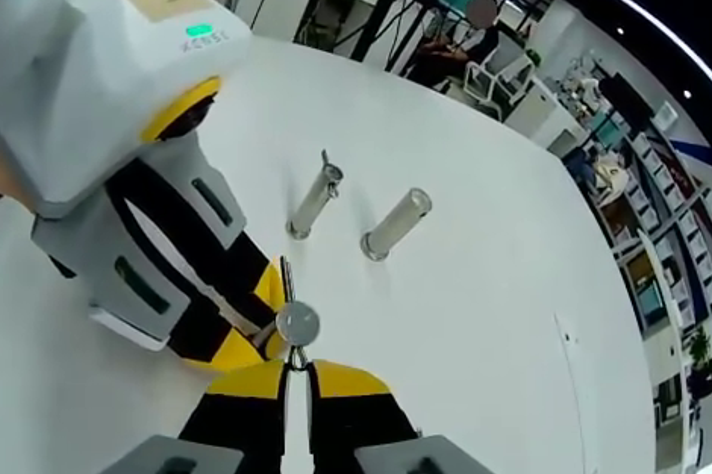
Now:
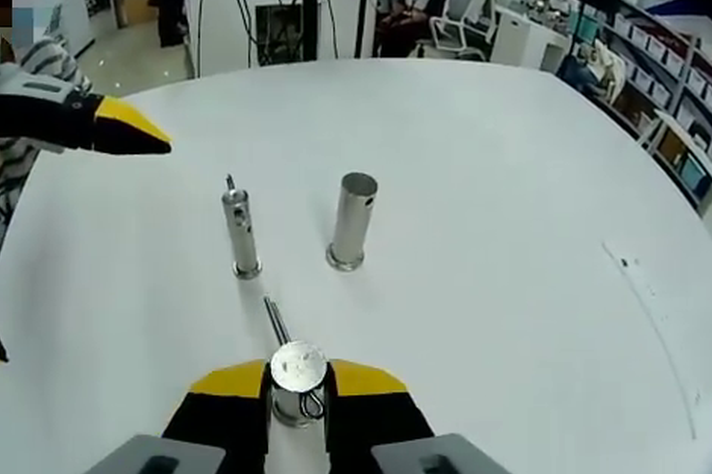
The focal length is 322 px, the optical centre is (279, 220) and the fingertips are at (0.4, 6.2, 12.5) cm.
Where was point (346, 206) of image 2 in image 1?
[401, 211]
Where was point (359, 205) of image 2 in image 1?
[414, 214]
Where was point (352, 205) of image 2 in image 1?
[407, 212]
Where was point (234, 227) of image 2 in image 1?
[316, 194]
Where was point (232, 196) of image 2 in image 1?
[331, 171]
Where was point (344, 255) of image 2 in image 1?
[377, 246]
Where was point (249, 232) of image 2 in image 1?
[326, 203]
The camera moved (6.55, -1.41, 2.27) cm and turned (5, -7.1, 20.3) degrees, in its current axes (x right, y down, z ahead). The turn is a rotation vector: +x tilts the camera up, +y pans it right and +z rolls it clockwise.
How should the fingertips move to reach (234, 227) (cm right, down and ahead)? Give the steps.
Same point in image 1: (316, 194)
Lens distortion: small
Corrected for the turn = (316, 194) rotated by (-5, 7.1, -20.3) degrees = (349, 203)
Disparity in x = 349 - 234 = 115 px
Pixels from centre = 349 - 279 = 70 px
Depth = (focal length * move right - pixels from centre * move ahead) / disparity = (322 * 6.55 - 70 * 2.27) / 115 = (2109.1 - 158.9) / 115 = 1950.2 / 115 = 17.0 cm
Right of the camera = (x - centre x) * depth / focal length = (234 - 279) * 17.0 / 322 = -2.4 cm
Down from the camera = (y - centre y) * depth / focal length = (227 - 220) * 17.0 / 322 = 0.4 cm
Offset = (right, down, depth) - fingertips = (-2.4, 0.4, 17.0) - (0.4, 6.2, 12.5) = (-2.8, -5.8, 4.5) cm
Would the fingertips close on that exact spot? no
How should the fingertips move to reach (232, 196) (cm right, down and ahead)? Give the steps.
Same point in image 1: (331, 171)
Lens distortion: small
Corrected for the turn = (331, 171) rotated by (-5, 7.1, -20.3) degrees = (355, 176)
Disparity in x = 355 - 232 = 123 px
Pixels from centre = 355 - 279 = 76 px
Depth = (focal length * move right - pixels from centre * move ahead) / disparity = (322 * 6.55 - 76 * 2.27) / 123 = (2109.1 - 172.52) / 123 = 1936.58 / 123 = 15.7 cm
Right of the camera = (x - centre x) * depth / focal length = (232 - 279) * 15.7 / 322 = -2.3 cm
Down from the camera = (y - centre y) * depth / focal length = (196 - 220) * 15.7 / 322 = -1.2 cm
Offset = (right, down, depth) - fingertips = (-2.3, -1.2, 15.7) - (0.4, 6.2, 12.5) = (-2.7, -7.4, 3.2) cm
Would the fingertips close on that exact spot? no
